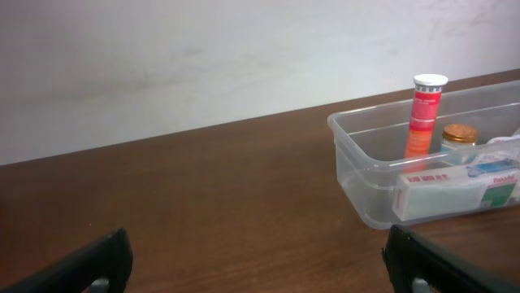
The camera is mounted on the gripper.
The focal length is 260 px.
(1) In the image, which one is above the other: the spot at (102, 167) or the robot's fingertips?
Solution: the spot at (102, 167)
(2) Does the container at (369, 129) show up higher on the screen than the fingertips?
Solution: yes
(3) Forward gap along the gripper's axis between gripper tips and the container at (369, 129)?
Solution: 26.9 centimetres
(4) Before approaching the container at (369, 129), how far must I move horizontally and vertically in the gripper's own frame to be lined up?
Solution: 15.1 centimetres right, 6.6 centimetres down
